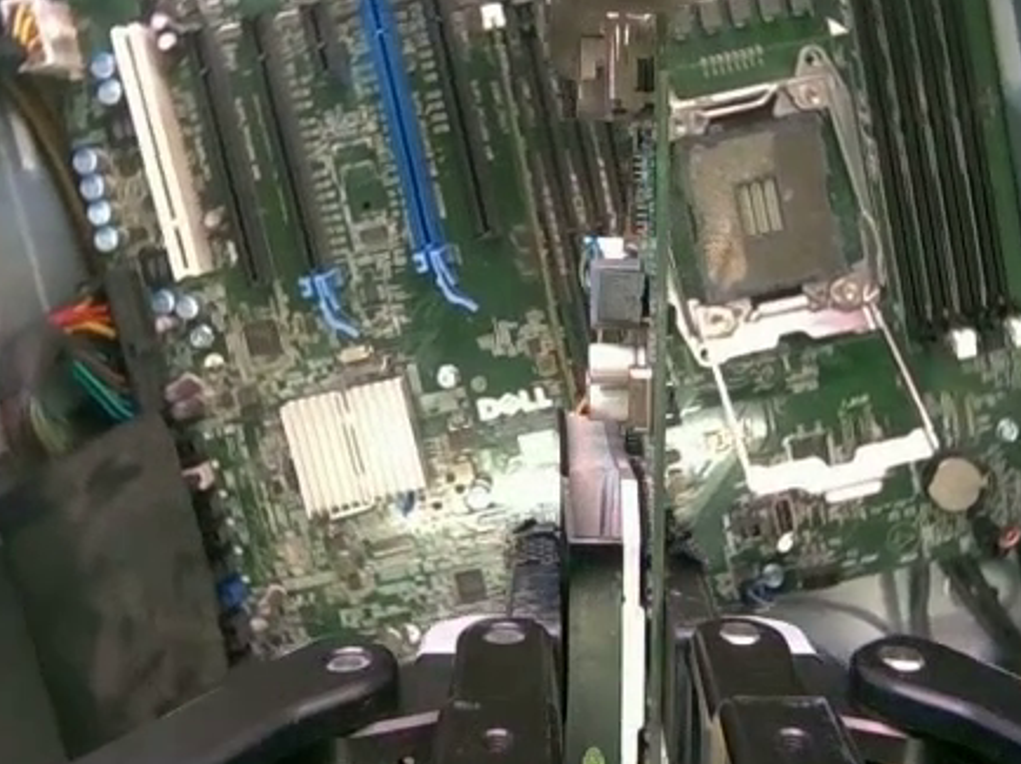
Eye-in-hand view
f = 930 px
A horizontal scan of the image sees the white heatsink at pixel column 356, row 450 before the CPU socket. At which edge, right or left, does the scan finish?
Options: right | left
Answer: right
Turn this photo 90° to the right: does the white heatsink end up below or above the CPU socket?
Options: below | above
Answer: above
